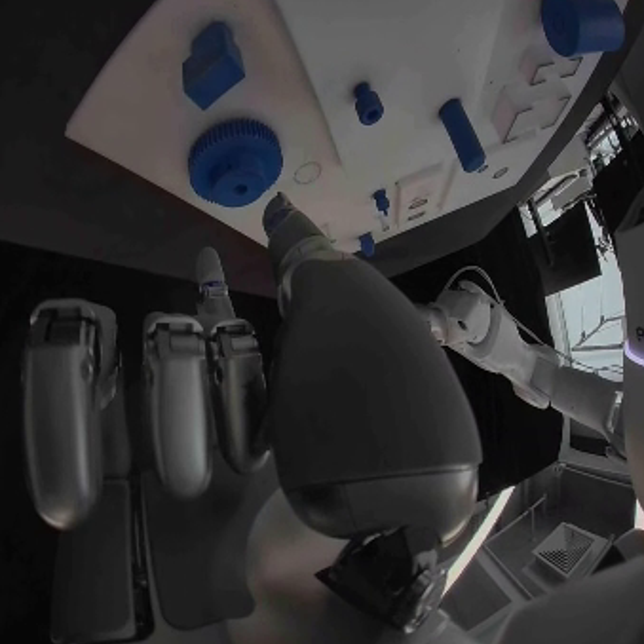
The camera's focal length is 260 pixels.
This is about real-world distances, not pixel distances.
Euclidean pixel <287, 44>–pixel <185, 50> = 5 cm.
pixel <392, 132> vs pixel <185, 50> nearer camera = Pixel <185, 50>.
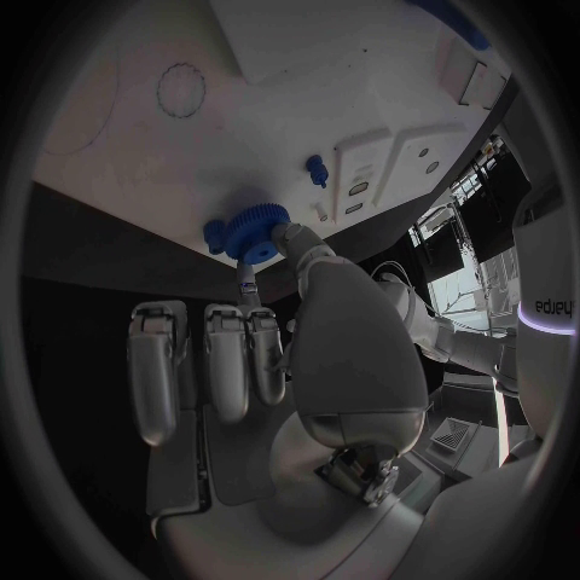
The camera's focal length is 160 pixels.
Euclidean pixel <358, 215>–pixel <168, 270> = 27 cm.
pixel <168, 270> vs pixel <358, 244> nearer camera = Pixel <168, 270>.
